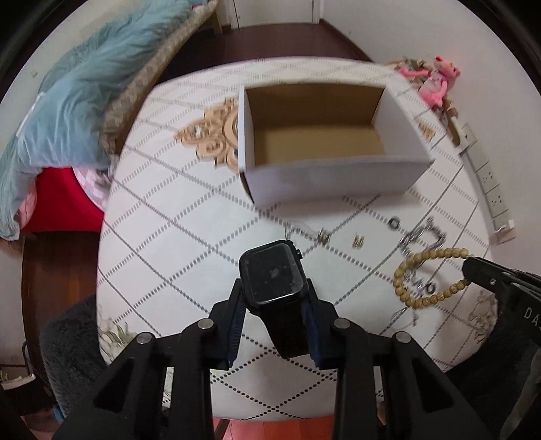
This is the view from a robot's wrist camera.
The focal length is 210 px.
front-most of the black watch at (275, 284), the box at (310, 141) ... black watch
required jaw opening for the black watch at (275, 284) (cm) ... 3.1
